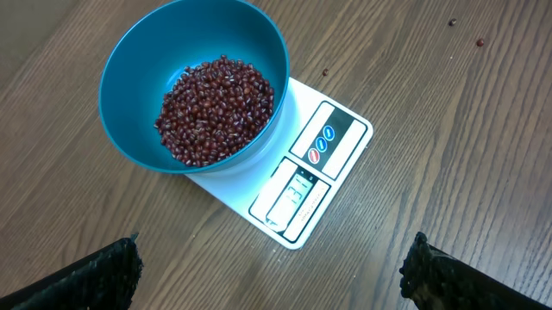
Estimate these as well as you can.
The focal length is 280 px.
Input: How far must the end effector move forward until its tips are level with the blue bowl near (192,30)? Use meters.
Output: Estimated 0.239 m.
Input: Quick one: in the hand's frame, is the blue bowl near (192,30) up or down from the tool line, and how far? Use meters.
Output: Move the gripper 0.062 m up.
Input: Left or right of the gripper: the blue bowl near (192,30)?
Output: Easy: left.
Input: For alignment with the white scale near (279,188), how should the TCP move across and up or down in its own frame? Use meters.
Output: You'd move 0.002 m right and 0.079 m down.
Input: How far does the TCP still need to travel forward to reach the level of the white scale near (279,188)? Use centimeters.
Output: Around 16.5 cm forward.
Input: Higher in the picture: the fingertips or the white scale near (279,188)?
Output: In the picture, the white scale near (279,188) appears higher than the fingertips.
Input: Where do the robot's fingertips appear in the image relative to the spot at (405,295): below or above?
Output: The robot's fingertips appear above the spot at (405,295) in the image.
